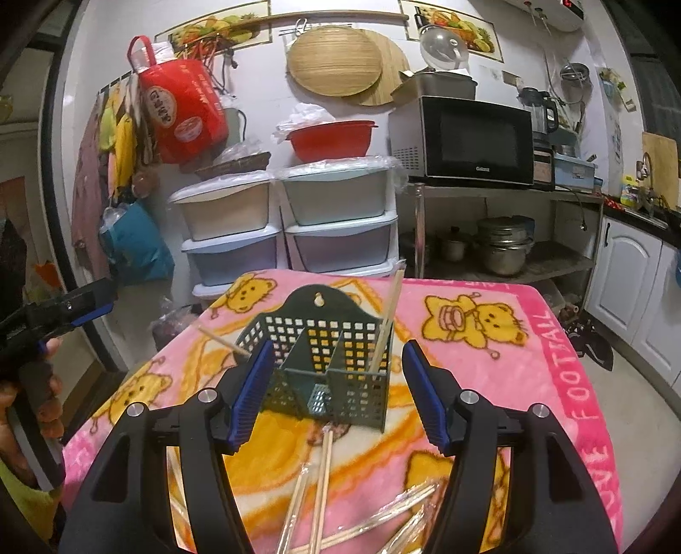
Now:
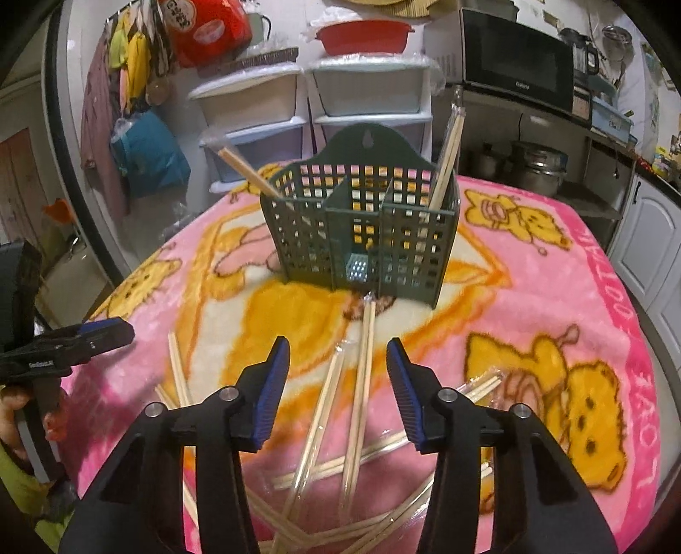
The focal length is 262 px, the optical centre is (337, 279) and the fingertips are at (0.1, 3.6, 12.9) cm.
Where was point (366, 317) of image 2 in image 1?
[325, 443]
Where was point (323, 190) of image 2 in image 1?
[286, 337]
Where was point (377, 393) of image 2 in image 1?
[334, 501]
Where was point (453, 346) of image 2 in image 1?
[395, 465]
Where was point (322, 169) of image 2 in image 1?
[284, 321]
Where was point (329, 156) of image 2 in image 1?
[289, 310]
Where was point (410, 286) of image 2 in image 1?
[361, 417]
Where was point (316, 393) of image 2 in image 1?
[287, 502]
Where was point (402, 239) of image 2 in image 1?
[348, 391]
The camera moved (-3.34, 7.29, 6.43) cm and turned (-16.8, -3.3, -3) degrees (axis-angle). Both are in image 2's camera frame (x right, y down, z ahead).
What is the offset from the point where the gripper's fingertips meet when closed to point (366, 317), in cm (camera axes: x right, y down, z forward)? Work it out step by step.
Same point in image 1: (325, 443)
Lens distortion: too large to triangulate
Depth by eye ≈ 24.6 cm
Right of the camera = (x - centre x) × depth / focal length = (366 - 337) × 24.6 / 262 = 2.7 cm
Down from the camera = (y - centre y) × depth / focal length = (317 - 279) × 24.6 / 262 = 3.6 cm
Offset = (right, down, depth) - fingertips = (2.7, 3.6, 24.6) - (0.1, 3.6, 12.9) = (2.6, 0.0, 11.7) cm
Between the fingers? no
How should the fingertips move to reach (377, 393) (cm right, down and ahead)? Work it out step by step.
Same point in image 1: (334, 501)
Lens distortion: too large to triangulate
Depth by eye ≈ 19.1 cm
Right of the camera ≈ 3.1 cm
Down from the camera ≈ 9.0 cm
Offset = (right, down, depth) - fingertips = (3.1, 9.0, 19.1) - (0.1, 3.6, 12.9) = (3.0, 5.4, 6.2) cm
Between the fingers? no
